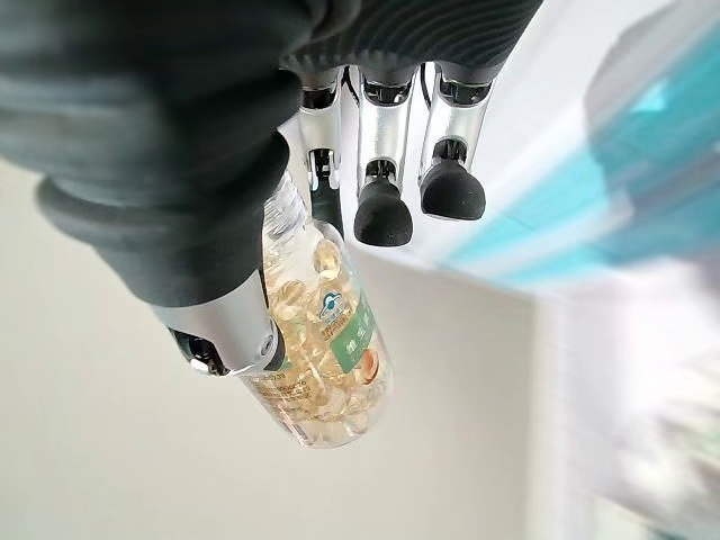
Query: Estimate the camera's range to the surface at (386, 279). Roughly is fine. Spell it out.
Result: Fifty-one centimetres.
